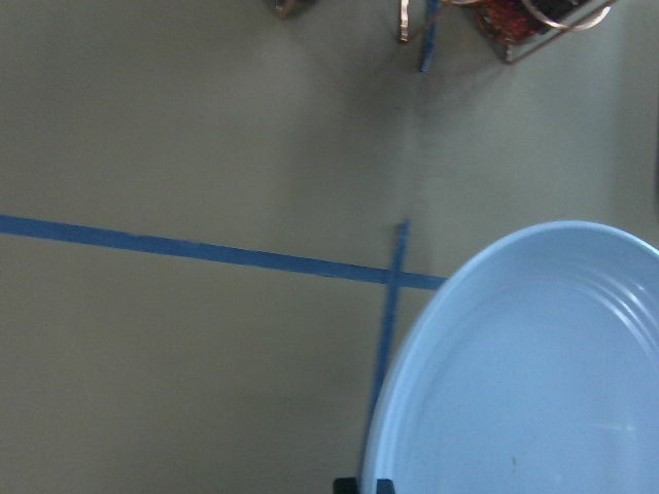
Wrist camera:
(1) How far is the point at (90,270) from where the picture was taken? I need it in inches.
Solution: 10 in, roughly.
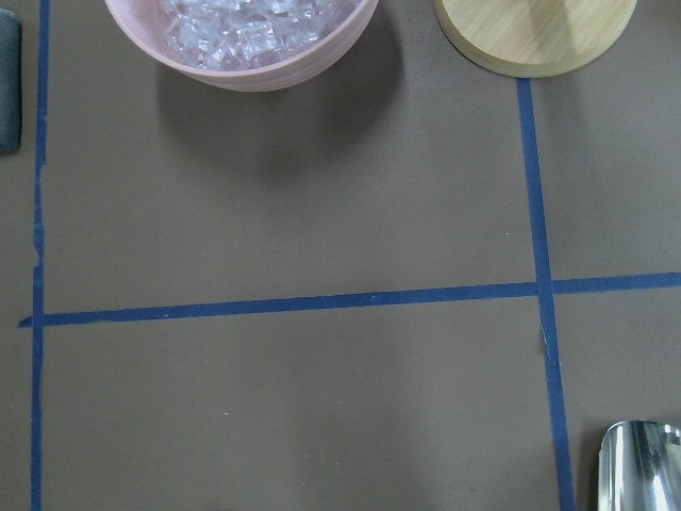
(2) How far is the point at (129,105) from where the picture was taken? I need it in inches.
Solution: 16 in, roughly.
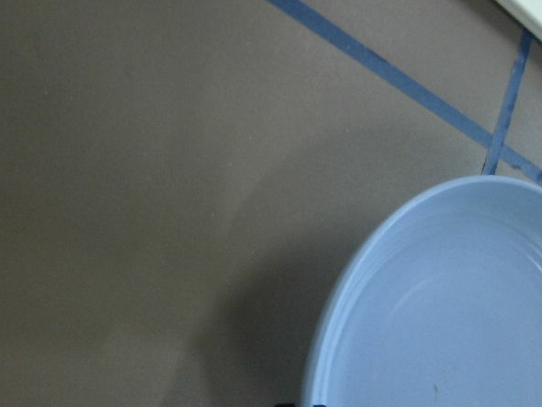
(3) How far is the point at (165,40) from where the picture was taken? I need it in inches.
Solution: 7 in, roughly.
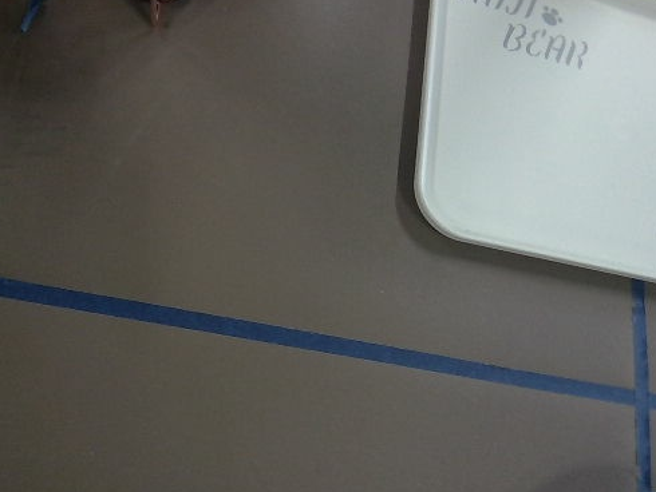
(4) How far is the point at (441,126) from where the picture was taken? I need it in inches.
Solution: 16 in, roughly.
